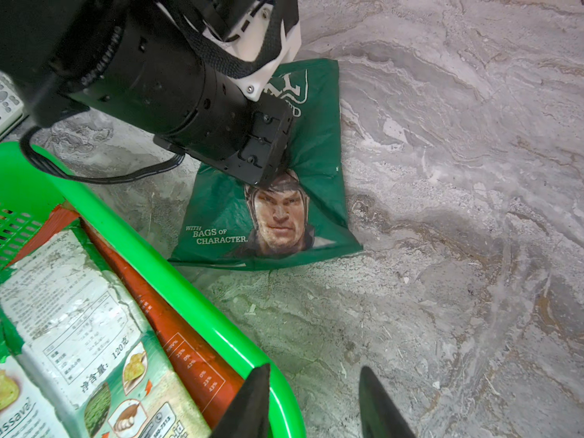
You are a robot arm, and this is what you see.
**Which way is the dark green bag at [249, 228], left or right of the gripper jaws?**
Left, that's it.

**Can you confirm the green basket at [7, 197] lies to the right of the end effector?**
no

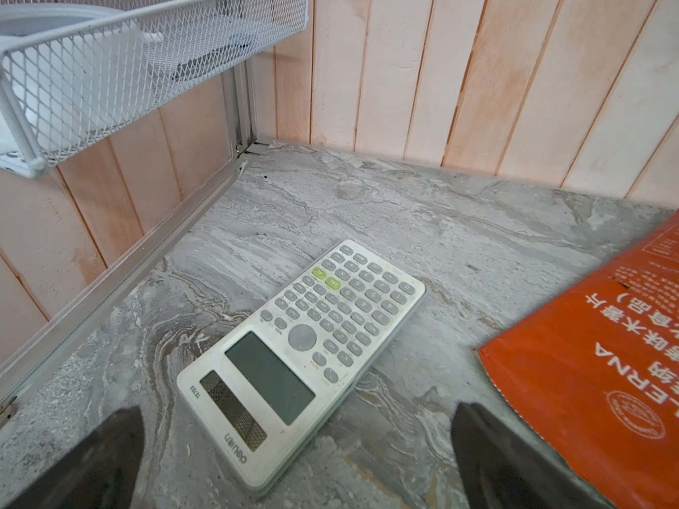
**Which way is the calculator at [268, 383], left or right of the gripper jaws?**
Left, that's it.

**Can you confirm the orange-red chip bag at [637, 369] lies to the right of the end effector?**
yes

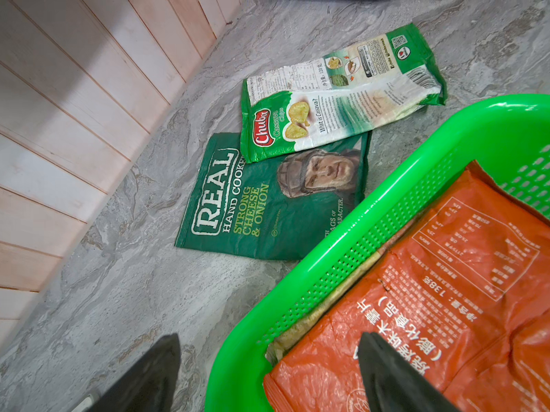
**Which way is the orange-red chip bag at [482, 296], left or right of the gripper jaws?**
Right, that's it.

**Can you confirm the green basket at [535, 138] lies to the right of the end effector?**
yes

